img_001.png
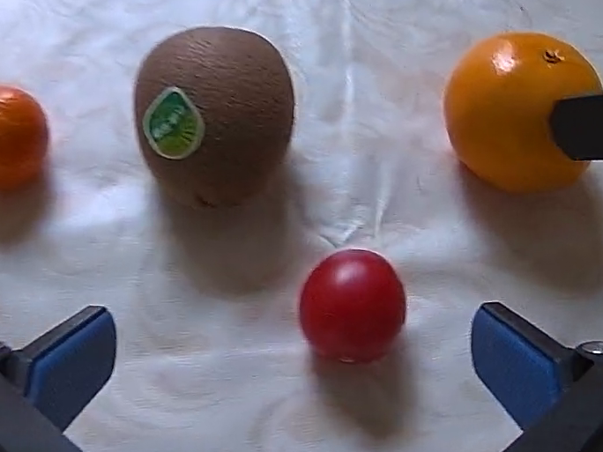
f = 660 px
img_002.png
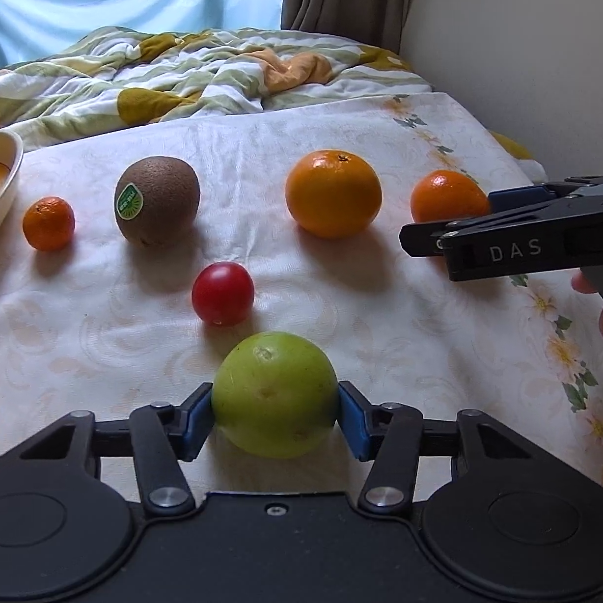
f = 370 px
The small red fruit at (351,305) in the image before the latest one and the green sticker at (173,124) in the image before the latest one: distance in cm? About 7.2 centimeters.
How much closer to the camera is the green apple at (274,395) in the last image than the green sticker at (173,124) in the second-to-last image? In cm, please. 7.2 centimeters.
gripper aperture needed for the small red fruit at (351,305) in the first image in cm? About 3.0 centimeters.
